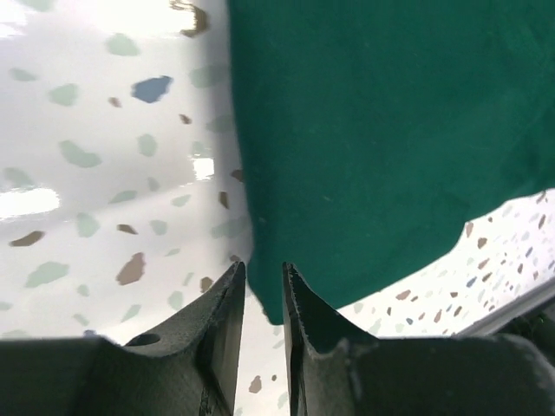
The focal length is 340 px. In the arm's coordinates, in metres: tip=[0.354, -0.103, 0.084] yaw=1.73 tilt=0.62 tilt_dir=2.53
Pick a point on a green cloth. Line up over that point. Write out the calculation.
Green cloth: pixel (394, 119)
Spot straight below the gripper: (215, 207)
Error right in the picture ≈ 0.113 m
Error up in the picture ≈ 0.051 m
Picture right, in the arm's axes = (cos(yaw), sin(yaw)) = (cos(1.73), sin(1.73)) = (-0.159, 0.987)
Picture up, in the arm's axes = (-sin(yaw), cos(yaw)) = (-0.987, -0.159)
Move = error right * picture right + error up * picture up = 0.113 * (-0.159, 0.987) + 0.051 * (-0.987, -0.159) = (-0.068, 0.103) m
Goal = tip + move = (0.354, -0.103) + (-0.068, 0.103) = (0.286, 0.000) m
Distance to move = sqrt((-0.068)^2 + 0.103^2) = 0.123 m
Lined up already (within 0.02 m)? 0.123 >= 0.02, so no
